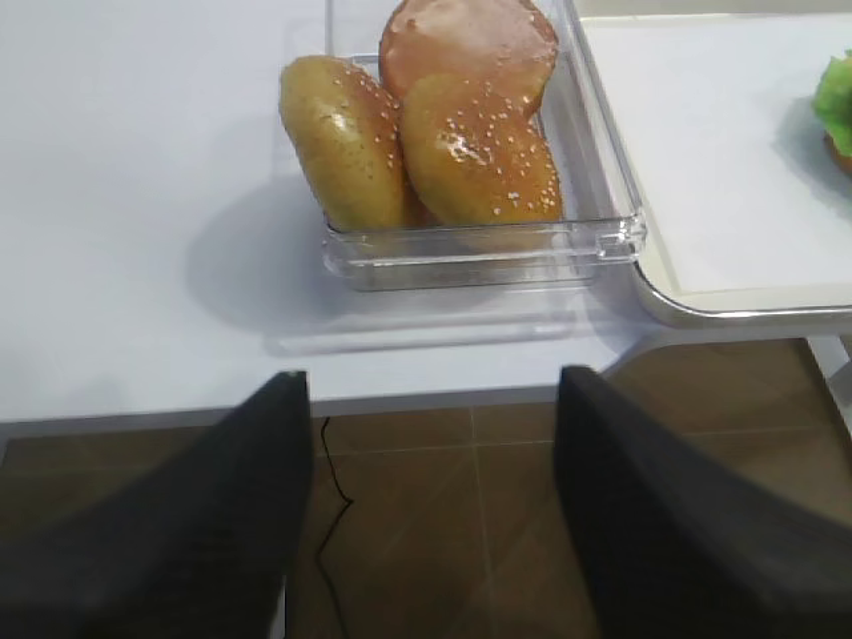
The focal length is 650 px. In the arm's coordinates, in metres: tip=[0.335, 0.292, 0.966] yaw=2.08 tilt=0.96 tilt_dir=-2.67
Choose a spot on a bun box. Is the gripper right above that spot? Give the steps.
Bun box: pixel (605, 241)
Spot straight below the gripper: (405, 581)
Gap right in the image ≈ 0.081 m
Gap up in the image ≈ 0.125 m
Image right, in the arm's axes = (cos(yaw), sin(yaw)) = (cos(2.08), sin(2.08)) = (-0.487, 0.873)
Image up, in the arm's axes = (-sin(yaw), cos(yaw)) = (-0.873, -0.487)
Move = gap right × image right + gap up × image up = 0.081 × (-0.487, 0.873) + 0.125 × (-0.873, -0.487) = (-0.149, 0.010) m
Target = tip + move = (0.335, 0.292) + (-0.149, 0.010) = (0.186, 0.302) m
Distance to move = √((-0.149)² + 0.010²) = 0.149 m
Lined up (within 0.02 m)? 0.149 ≥ 0.02, so no
